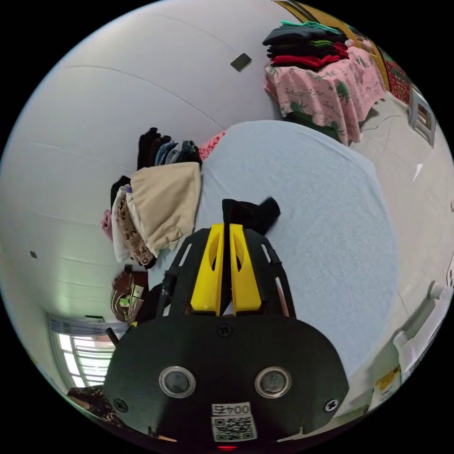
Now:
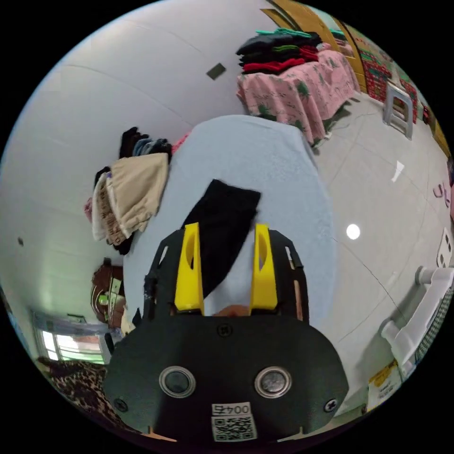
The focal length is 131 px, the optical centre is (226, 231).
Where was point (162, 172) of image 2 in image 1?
[195, 186]
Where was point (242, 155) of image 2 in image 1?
[318, 190]
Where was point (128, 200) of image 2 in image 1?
[155, 219]
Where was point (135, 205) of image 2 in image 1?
[163, 224]
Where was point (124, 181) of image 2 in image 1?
[148, 197]
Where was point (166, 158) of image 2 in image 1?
[198, 169]
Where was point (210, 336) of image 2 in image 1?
on the gripper
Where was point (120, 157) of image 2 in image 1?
[139, 166]
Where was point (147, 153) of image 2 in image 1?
[174, 161]
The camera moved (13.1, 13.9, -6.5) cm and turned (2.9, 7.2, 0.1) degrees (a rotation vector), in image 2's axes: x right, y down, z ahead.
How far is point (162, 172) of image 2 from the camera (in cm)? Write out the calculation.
Match in image 1: (195, 186)
Lens distortion: too large to triangulate
Depth by eye ≈ 61.7 cm
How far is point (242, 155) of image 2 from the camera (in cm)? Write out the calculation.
Match in image 1: (318, 190)
Lens distortion: too large to triangulate
Depth by eye ≈ 34.5 cm
